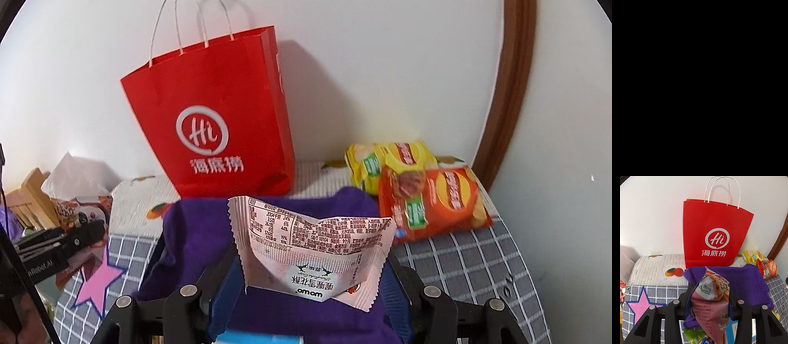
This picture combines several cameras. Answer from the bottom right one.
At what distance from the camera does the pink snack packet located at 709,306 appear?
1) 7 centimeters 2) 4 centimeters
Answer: 1
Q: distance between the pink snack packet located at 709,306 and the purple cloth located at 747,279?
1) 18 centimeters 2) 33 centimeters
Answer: 2
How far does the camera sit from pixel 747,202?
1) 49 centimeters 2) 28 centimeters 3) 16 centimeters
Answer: 2
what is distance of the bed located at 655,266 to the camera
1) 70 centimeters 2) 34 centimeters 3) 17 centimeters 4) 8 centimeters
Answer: 2
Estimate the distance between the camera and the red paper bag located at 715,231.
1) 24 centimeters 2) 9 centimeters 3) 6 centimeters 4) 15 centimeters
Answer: 1
